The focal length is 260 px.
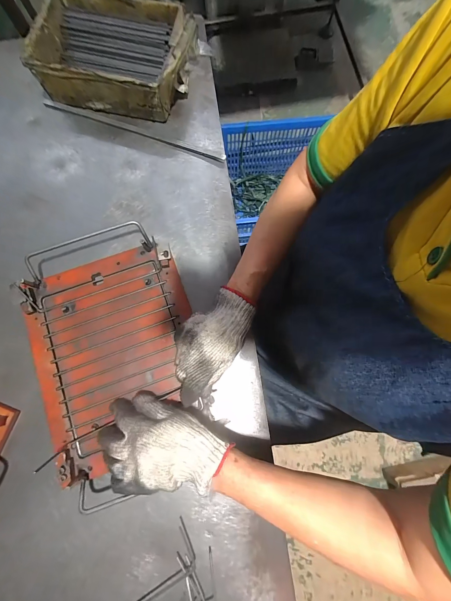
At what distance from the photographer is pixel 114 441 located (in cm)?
32.0

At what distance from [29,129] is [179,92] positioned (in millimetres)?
297

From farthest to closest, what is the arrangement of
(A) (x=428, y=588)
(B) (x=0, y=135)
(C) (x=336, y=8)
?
(C) (x=336, y=8)
(B) (x=0, y=135)
(A) (x=428, y=588)

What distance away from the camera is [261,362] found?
510mm

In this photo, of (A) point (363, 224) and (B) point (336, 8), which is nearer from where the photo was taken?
(A) point (363, 224)

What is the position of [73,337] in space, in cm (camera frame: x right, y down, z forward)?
(-23.1, 5.7, 39.5)

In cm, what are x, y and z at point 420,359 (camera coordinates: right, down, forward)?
(14.3, 4.4, 19.0)

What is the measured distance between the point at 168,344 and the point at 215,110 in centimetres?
45.2

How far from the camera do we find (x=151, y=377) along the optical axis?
0.383 m

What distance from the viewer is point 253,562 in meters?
0.349

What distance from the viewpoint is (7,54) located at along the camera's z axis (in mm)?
567

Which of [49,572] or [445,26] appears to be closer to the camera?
[445,26]

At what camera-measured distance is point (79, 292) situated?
0.410m

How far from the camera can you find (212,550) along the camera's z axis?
13.76 inches

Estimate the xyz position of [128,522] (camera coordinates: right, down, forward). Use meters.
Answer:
(-0.134, 0.308, 0.359)

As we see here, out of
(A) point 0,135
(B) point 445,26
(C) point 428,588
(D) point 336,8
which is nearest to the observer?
(B) point 445,26

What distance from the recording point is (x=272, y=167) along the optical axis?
1.188 m

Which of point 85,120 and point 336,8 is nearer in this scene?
point 85,120

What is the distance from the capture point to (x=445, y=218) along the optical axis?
0.560ft

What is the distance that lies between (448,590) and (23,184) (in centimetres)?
74.0

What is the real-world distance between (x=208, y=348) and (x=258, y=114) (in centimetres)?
146.0

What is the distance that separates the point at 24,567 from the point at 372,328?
1.763 ft

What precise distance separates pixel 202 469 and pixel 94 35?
756 mm
